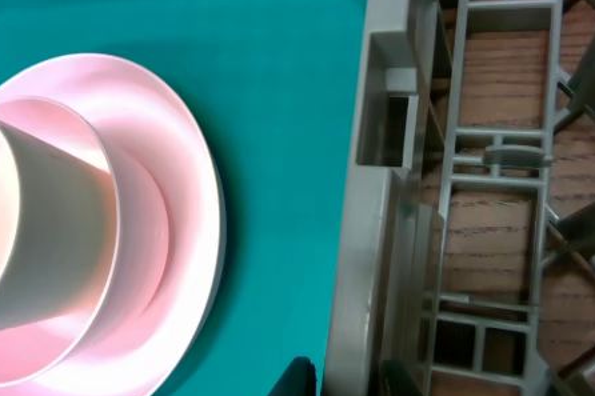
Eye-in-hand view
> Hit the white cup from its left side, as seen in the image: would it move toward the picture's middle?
yes
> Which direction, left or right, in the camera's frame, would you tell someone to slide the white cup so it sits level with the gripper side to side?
right
